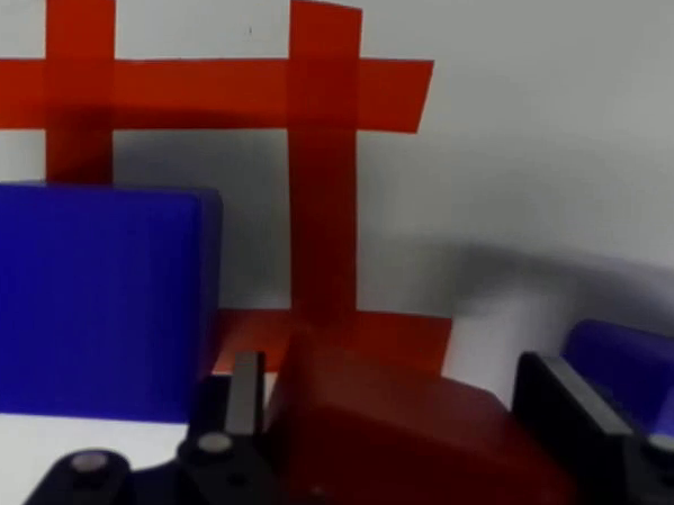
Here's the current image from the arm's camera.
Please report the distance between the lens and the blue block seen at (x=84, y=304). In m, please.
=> Approx. 0.156 m.
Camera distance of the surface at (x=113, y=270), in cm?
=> Approx. 15.5 cm.
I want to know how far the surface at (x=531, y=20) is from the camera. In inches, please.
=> Approx. 8.1 in.
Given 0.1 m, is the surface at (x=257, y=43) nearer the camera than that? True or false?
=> False.
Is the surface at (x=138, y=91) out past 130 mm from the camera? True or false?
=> True.
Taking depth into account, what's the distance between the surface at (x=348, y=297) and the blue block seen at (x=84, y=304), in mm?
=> Approx. 78 mm.
